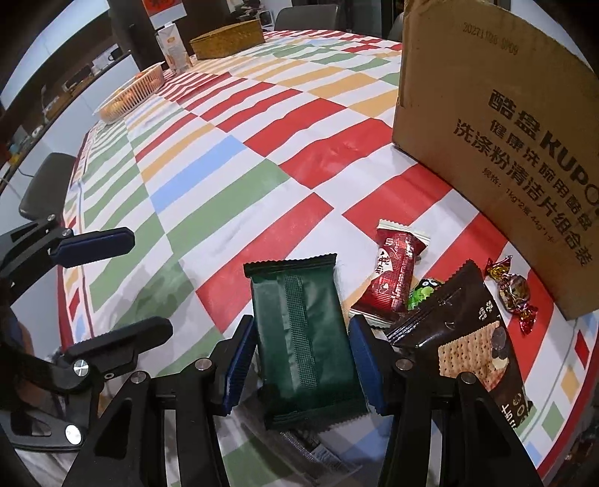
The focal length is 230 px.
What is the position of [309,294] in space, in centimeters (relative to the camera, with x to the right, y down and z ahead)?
(0.3, 1.9, 11.9)

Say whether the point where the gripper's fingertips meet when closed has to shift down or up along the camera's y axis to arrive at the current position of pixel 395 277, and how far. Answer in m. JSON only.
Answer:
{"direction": "up", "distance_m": 0.026}

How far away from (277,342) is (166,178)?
21.3 centimetres

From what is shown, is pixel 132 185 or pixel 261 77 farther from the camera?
pixel 261 77

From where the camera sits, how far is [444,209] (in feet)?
0.480

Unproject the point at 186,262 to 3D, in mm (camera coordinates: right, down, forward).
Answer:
(-88, 3, 158)

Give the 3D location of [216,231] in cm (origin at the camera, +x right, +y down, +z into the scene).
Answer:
(-6.6, -2.0, 16.5)

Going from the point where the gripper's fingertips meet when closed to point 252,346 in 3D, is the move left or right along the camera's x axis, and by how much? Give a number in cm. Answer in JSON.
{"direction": "left", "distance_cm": 2.5}

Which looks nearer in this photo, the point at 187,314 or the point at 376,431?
the point at 376,431

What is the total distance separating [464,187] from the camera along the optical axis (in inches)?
5.47

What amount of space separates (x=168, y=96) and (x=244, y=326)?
0.550 meters

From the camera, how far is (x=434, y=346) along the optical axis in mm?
86

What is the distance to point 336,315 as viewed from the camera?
0.116m

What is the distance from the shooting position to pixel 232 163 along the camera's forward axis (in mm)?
197

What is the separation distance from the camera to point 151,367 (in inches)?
4.96

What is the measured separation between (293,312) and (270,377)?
0.035 meters

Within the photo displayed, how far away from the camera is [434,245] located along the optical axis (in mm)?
136

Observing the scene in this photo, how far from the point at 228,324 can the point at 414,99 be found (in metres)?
0.198

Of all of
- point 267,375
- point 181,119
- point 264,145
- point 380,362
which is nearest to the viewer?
point 380,362

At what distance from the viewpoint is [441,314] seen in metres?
0.091

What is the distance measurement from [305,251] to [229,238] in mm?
57

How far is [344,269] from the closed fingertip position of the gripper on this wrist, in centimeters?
3.9

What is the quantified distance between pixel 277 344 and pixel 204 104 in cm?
36.3

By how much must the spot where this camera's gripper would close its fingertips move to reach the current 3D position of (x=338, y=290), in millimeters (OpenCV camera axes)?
(20, -17, 5)

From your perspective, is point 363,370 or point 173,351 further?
point 173,351

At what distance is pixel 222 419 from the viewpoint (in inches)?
4.27

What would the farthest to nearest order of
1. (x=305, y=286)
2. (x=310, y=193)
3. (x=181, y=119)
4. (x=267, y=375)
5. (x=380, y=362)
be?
(x=181, y=119), (x=310, y=193), (x=305, y=286), (x=267, y=375), (x=380, y=362)
